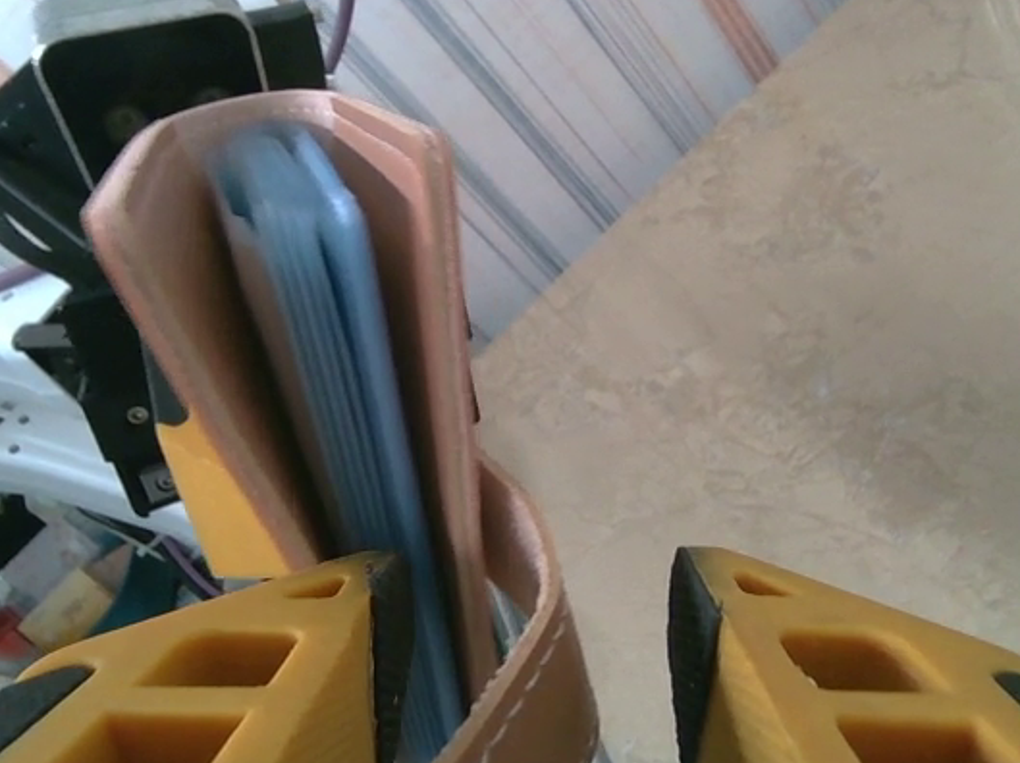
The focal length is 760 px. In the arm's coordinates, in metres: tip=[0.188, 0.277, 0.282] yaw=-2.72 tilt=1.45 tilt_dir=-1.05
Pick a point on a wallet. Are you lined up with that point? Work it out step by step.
Wallet: at (151, 212)
Going straight down, the gripper lands at: (540, 583)
Offset right in the image ≈ 0.001 m
Offset up in the image ≈ 0.006 m
Image right, in the arm's axes = (cos(yaw), sin(yaw)) = (cos(-2.72), sin(-2.72)) = (-0.912, -0.409)
Image up, in the arm's axes = (-sin(yaw), cos(yaw)) = (0.409, -0.912)
Move = offset right × image right + offset up × image up = 0.001 × (-0.912, -0.409) + 0.006 × (0.409, -0.912) = (0.002, -0.006) m
New position = tip + move = (0.188, 0.277) + (0.002, -0.006) = (0.190, 0.271) m
Distance to move = √(0.002² + (-0.006)²) = 0.006 m
Lined up (within 0.02 m)? 0.006 < 0.02, so yes
